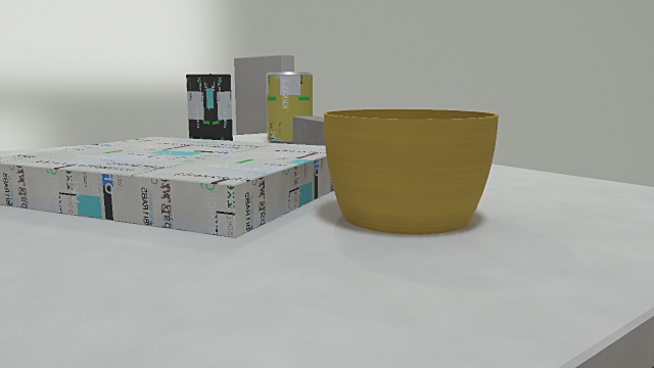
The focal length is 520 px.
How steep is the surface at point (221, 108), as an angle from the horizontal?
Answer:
Around 90 deg.
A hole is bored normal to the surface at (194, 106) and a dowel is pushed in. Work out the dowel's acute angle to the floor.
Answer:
Around 0 deg.
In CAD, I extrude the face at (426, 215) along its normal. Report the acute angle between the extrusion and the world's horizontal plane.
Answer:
Around 18 deg.
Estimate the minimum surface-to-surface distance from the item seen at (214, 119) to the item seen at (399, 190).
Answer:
Around 21.0 centimeters.
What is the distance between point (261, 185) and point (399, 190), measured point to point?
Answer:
Around 9.2 centimeters.
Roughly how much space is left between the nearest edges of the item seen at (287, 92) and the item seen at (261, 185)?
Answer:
Around 25.1 centimeters.
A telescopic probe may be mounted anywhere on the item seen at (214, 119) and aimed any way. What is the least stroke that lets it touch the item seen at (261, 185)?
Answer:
Around 0.4 centimeters.
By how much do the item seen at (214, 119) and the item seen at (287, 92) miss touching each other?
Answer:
Around 21.1 centimeters.
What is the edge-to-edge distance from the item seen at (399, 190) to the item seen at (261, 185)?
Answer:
Around 2.6 centimeters.
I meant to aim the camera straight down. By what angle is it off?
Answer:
Around 79 deg.
